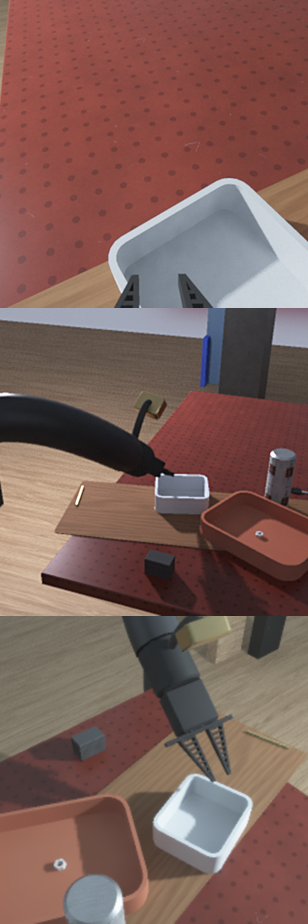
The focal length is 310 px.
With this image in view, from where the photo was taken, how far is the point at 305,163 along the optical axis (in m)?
0.304

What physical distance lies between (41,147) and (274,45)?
33.6 centimetres

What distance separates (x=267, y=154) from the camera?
0.314 metres

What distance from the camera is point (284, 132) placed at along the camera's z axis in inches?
13.04

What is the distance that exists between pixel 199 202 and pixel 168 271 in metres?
0.057

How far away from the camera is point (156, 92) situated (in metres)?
0.388

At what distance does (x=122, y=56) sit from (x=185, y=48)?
91 mm

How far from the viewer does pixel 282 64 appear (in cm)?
40.8

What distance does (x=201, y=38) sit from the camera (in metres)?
0.464

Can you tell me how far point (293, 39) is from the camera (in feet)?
1.461

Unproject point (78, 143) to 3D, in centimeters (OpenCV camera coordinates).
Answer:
(-8.3, -1.2, 34.0)

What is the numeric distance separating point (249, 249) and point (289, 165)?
0.101 metres

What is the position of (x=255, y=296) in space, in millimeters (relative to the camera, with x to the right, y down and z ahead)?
(71, 100, 224)

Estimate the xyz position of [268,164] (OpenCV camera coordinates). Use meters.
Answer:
(0.108, 0.010, 0.305)

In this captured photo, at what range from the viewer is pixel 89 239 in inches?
10.40

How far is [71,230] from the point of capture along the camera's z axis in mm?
271
